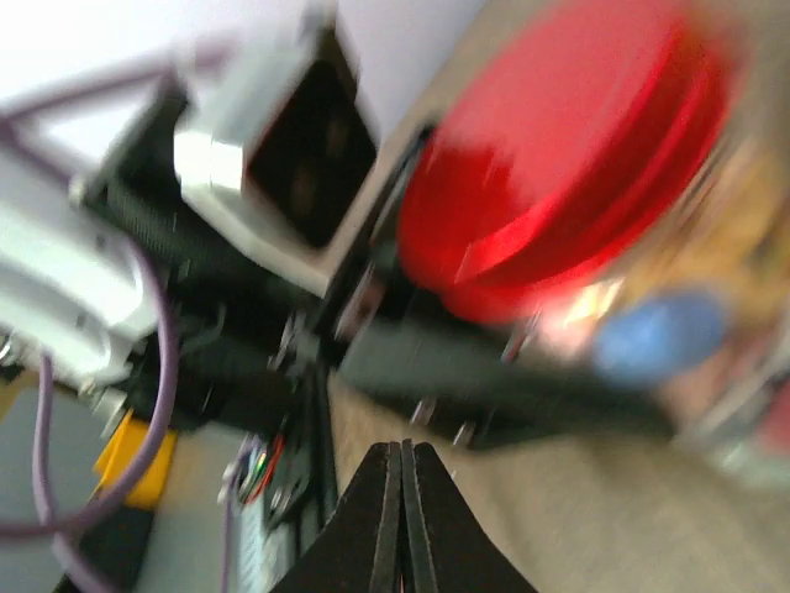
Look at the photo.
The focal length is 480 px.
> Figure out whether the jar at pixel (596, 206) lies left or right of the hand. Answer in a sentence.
Relative to the end effector, the jar at pixel (596, 206) falls on the right.
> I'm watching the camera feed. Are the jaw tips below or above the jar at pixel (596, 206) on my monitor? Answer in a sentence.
The jaw tips appear below the jar at pixel (596, 206) in the image.
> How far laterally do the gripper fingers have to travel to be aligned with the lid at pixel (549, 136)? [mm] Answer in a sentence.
Measured sideways from the fingers, the position of the lid at pixel (549, 136) is 27 mm to the right.
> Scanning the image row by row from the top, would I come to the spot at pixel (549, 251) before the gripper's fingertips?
Yes.
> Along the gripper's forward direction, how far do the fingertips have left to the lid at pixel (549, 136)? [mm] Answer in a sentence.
The approach depth from the fingertips to the lid at pixel (549, 136) is about 20 mm.
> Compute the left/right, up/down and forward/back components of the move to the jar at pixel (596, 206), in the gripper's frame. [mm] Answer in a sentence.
Shift 33 mm to the right, 51 mm up and 9 mm forward.
